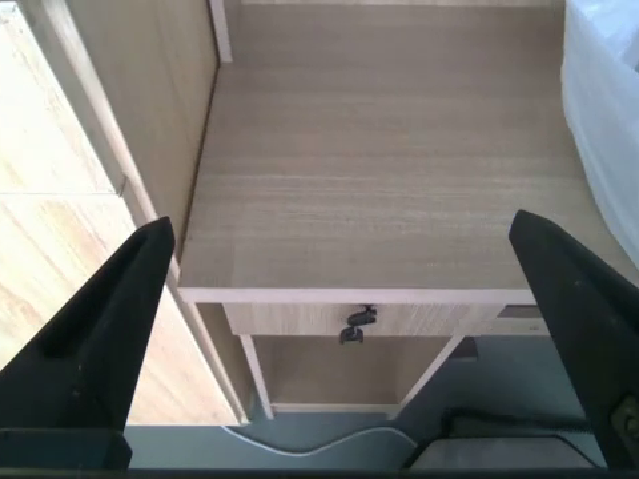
Query: How far into the scene is pixel (83, 234), counting from the camera?
Result: It's about 31.6 cm away.
Query: whether pixel (429, 327) is farther from the viewer than pixel (301, 288)
Yes or no?
Result: yes
Query: Please tell me the depth of pixel (265, 241) as seen from the camera.
Result: Looks like 40.2 cm.
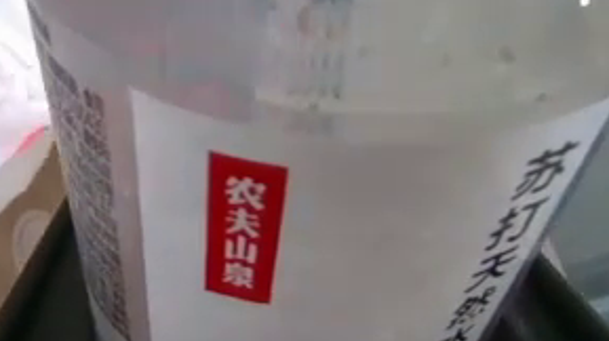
Query: How far into the scene is pixel (188, 272), counting from the camera?
Result: It's about 6.7 cm away.
Query: Please tell me the depth of the bottle seen at (319, 215) as seen from the camera.
Result: Looks like 5.9 cm.
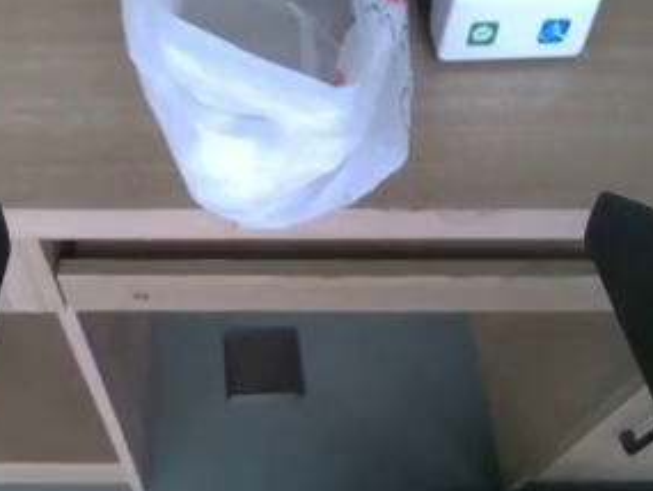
Query: How far into the scene is the bag seen at (271, 83), counting from the camera?
Result: It's about 32.1 cm away.
Query: Please tell me the depth of pixel (619, 235) as seen from the camera.
Result: Looks like 12.8 cm.
